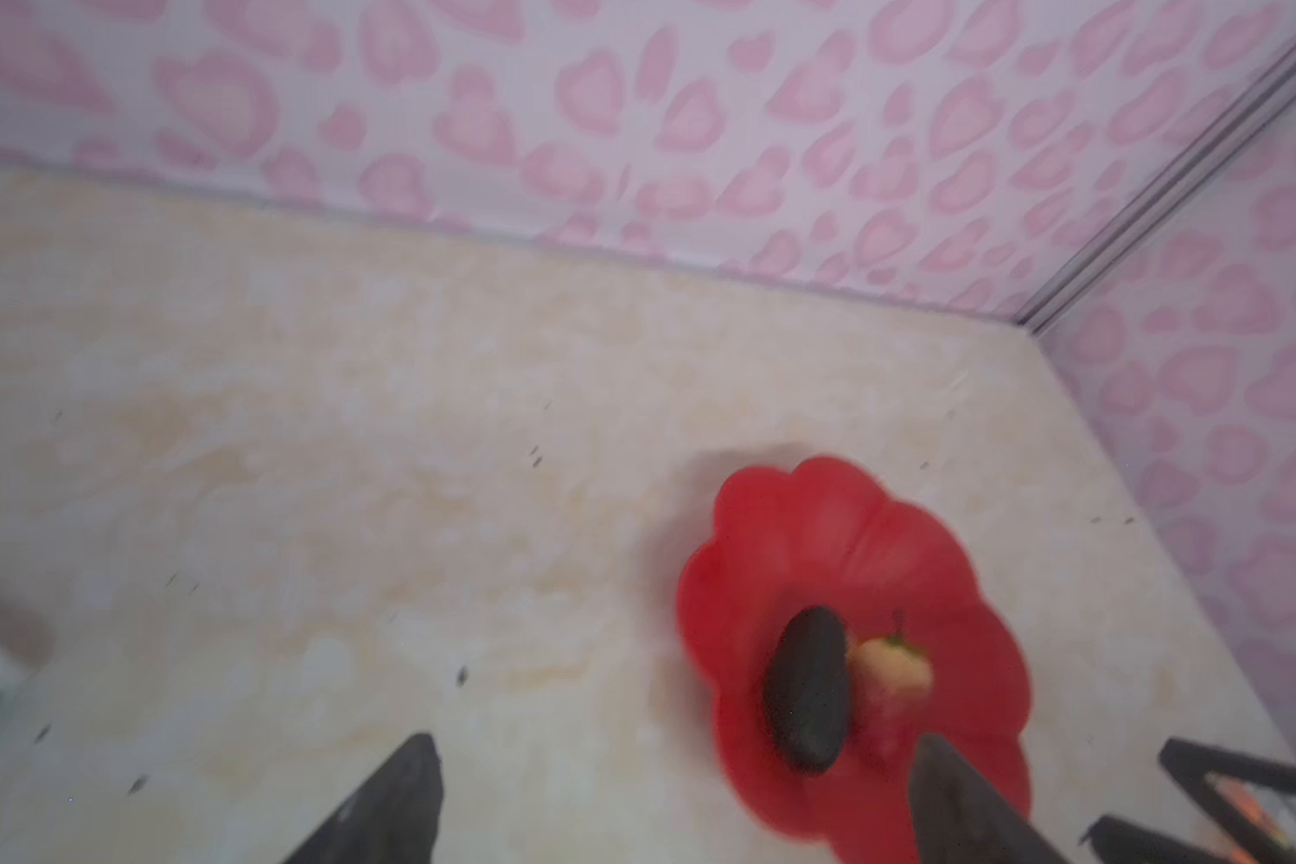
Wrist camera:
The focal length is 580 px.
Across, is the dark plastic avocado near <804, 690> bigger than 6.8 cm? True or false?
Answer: False.
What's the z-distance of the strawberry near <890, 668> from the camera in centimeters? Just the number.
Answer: 36.3
